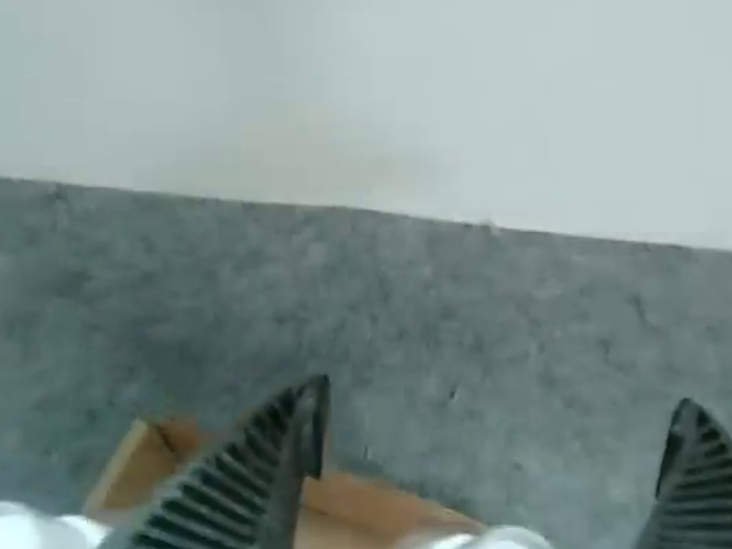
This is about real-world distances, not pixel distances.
- point 604,322 distance from point 615,487: 7.6cm
- spatial distance point 47,389 to point 93,87: 13.7cm
- camera depth of point 604,322: 28.6cm
- closer one (point 47,389, point 615,487): point 615,487
- depth reading for point 370,180: 30.6cm
- measured depth of point 93,87: 28.9cm
- point 88,366 depth estimate: 28.8cm
- estimated depth of point 465,156: 28.1cm
